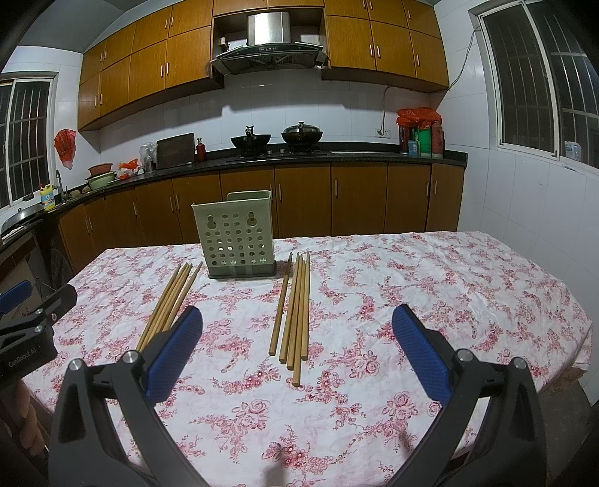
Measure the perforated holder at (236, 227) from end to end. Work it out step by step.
Real size ≈ 15.5 cm
Opposite edges: (230, 193), (235, 276)
Size in pixels = sqrt((235 - 230)^2 + (276 - 193)^2) = 83 px
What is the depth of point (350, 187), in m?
1.534
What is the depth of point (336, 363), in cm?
23.5
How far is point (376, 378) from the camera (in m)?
0.210
